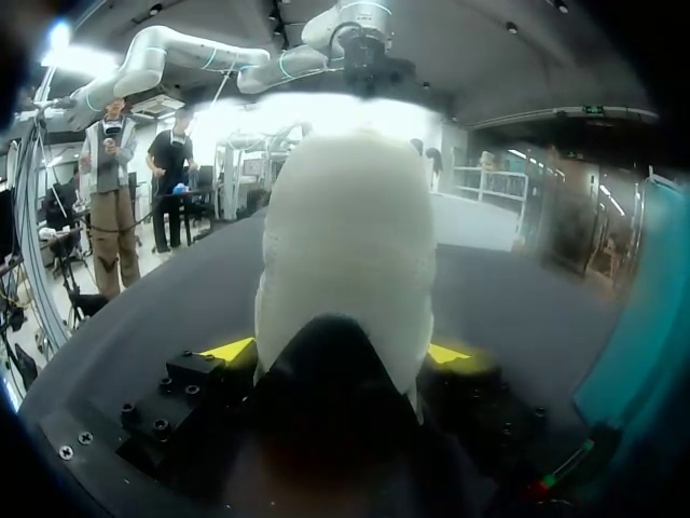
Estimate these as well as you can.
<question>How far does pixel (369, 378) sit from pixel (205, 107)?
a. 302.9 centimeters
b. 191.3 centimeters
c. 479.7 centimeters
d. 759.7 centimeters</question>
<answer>c</answer>
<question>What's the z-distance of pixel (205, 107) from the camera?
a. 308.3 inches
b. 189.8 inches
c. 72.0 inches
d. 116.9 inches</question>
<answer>d</answer>
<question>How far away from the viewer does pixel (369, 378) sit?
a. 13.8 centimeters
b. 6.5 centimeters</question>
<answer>b</answer>
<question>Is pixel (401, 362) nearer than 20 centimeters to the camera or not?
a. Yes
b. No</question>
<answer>a</answer>
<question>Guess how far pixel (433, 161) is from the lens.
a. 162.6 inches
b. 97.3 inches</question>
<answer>a</answer>
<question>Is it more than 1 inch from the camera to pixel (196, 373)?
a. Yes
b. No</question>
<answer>a</answer>
